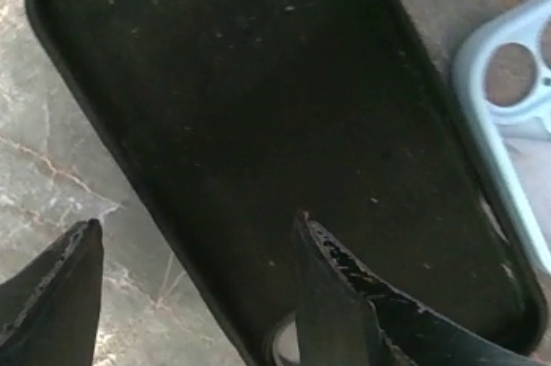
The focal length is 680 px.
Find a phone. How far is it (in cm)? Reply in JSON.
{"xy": [229, 35], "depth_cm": 16.3}
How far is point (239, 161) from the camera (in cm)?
16.9
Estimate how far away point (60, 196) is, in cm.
16.8
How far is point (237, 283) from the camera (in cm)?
17.5
